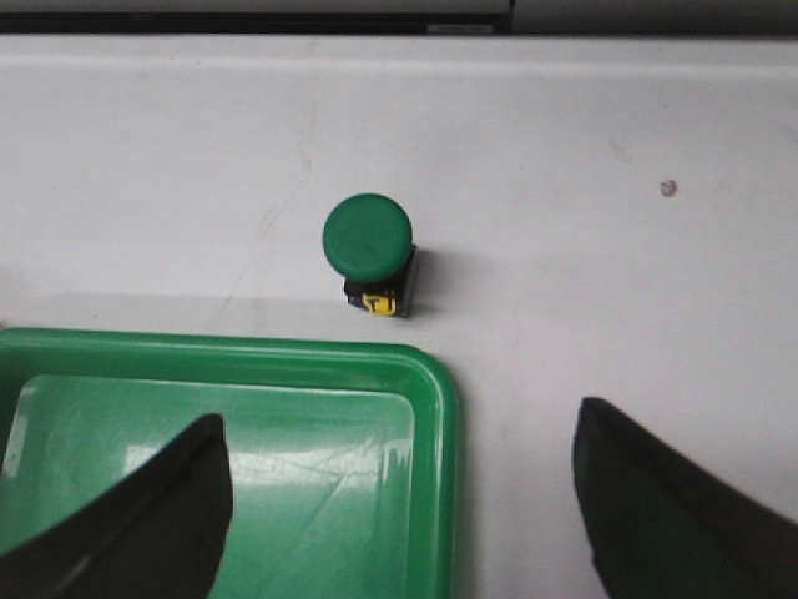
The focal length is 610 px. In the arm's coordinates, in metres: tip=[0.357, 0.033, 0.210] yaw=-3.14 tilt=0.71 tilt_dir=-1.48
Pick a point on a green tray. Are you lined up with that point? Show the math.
Green tray: pixel (342, 429)
Where the gripper would land if lowered vertically: (440, 485)
Gap right in the picture ≈ -0.050 m
Gap up in the picture ≈ 0.028 m
Picture right, in the arm's axes = (cos(yaw), sin(yaw)) = (cos(-3.14), sin(-3.14)) = (-1.000, -0.002)
Picture up, in the arm's axes = (-sin(yaw), cos(yaw)) = (0.002, -1.000)
Move = gap right × picture right + gap up × picture up = -0.050 × (-1.000, -0.002) + 0.028 × (0.002, -1.000) = (0.050, -0.028) m
Target = tip + move = (0.357, 0.033) + (0.050, -0.028) = (0.407, 0.005) m
Distance to move = √(0.050² + (-0.028)²) = 0.057 m
Lined up (within 0.02 m)? 0.057 ≥ 0.02, so no
